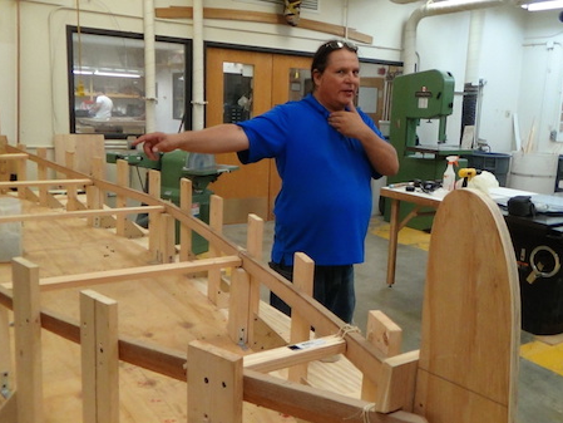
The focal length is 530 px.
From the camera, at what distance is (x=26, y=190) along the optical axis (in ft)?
13.8

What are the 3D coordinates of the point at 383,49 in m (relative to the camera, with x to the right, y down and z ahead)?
(1.37, -2.18, 7.05)

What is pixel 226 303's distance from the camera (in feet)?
6.94

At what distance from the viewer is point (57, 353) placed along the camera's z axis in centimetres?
173

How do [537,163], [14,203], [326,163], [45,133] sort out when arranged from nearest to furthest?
[326,163]
[14,203]
[45,133]
[537,163]

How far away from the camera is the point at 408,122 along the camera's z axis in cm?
631

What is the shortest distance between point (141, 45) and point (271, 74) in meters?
1.59

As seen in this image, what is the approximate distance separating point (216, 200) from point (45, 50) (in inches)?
152

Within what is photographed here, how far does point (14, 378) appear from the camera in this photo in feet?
5.35

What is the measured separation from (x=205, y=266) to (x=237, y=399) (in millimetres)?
922

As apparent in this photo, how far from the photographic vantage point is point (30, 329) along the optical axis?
1334mm

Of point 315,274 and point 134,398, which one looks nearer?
point 134,398

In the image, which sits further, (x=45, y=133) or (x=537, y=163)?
(x=537, y=163)

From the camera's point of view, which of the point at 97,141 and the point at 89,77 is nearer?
the point at 97,141

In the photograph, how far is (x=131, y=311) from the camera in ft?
6.67

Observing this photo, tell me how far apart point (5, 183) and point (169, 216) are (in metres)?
1.16

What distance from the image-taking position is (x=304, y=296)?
4.56 ft

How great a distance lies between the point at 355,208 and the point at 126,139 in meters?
4.21

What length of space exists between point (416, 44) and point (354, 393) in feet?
21.8

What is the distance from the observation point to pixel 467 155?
661cm

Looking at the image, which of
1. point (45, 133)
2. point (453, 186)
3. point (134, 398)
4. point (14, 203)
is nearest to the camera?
point (134, 398)

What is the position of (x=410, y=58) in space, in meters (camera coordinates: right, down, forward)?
(1.74, -2.06, 7.05)

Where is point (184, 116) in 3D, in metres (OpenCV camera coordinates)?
(-1.08, -1.07, 5.95)
